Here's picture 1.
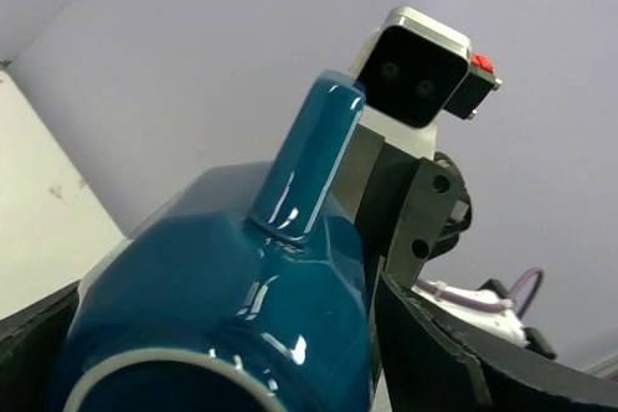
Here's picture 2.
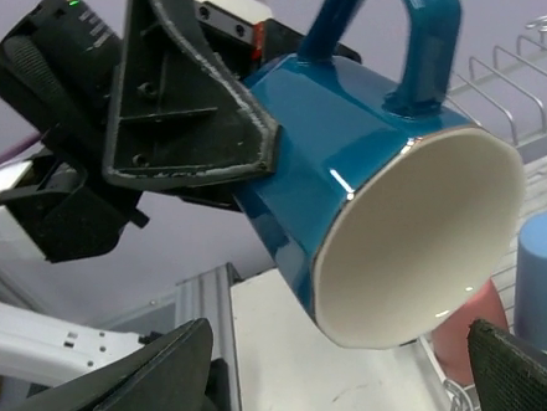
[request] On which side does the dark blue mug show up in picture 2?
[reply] Right
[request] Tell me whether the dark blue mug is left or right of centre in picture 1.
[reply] Left
